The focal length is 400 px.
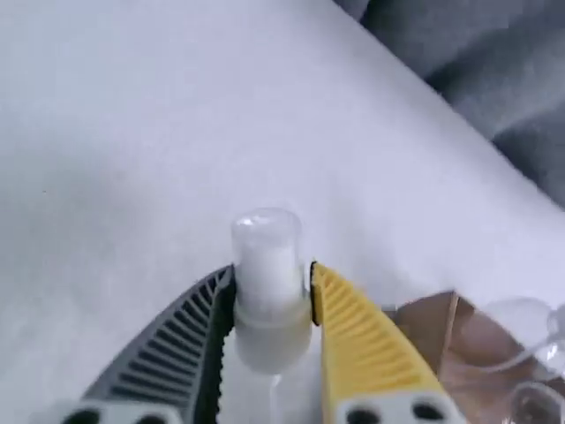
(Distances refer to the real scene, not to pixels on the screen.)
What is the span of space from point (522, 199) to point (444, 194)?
88 mm

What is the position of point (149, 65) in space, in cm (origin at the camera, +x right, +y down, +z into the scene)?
(-8.8, -9.6, 26.2)

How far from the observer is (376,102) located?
0.33 m

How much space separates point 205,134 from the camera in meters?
0.26

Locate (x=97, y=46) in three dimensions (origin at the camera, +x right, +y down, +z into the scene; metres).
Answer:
(-0.119, -0.105, 0.254)

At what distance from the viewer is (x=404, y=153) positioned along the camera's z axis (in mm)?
315

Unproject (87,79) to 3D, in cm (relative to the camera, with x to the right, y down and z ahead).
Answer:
(-11.9, -8.0, 24.1)

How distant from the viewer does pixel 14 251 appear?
0.19 m

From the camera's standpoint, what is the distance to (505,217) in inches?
12.95

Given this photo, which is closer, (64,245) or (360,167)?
(64,245)

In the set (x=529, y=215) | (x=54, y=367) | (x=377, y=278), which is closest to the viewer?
(x=54, y=367)

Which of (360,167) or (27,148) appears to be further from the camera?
(360,167)

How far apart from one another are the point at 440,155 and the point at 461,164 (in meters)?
0.02

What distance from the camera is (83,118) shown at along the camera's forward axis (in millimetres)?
230

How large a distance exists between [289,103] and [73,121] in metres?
0.14

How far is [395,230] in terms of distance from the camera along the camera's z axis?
0.915 ft

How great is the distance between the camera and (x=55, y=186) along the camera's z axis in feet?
0.68

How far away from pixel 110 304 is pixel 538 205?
35.1 centimetres

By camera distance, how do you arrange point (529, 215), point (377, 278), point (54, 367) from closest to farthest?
point (54, 367), point (377, 278), point (529, 215)

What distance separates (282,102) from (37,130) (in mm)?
156

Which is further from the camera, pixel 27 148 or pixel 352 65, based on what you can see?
pixel 352 65

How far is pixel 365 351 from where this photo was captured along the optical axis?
9.3cm

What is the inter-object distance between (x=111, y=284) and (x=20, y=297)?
0.126ft
